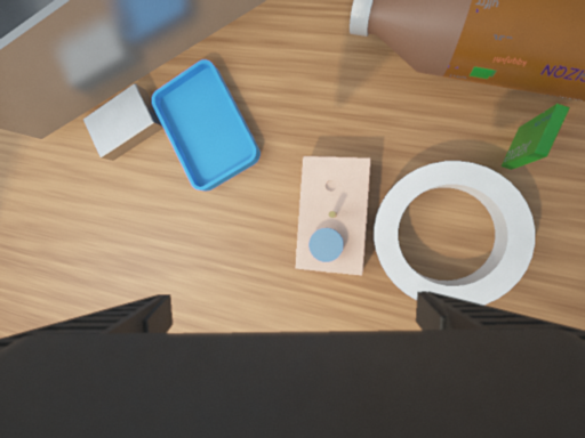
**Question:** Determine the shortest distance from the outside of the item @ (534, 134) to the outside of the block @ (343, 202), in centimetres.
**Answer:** 10.0

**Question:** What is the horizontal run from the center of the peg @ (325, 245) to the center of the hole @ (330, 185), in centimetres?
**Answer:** 4.7

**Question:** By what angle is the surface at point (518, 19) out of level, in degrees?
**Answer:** 18

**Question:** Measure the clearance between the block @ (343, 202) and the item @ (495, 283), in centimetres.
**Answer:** 0.7

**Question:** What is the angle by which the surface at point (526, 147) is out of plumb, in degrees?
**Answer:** 0

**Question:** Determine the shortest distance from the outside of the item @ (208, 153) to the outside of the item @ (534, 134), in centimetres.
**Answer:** 19.8

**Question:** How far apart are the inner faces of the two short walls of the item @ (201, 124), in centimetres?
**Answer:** 10.1

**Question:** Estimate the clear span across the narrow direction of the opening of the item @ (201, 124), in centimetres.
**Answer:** 6.4

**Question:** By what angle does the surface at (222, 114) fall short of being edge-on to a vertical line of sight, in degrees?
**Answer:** 90

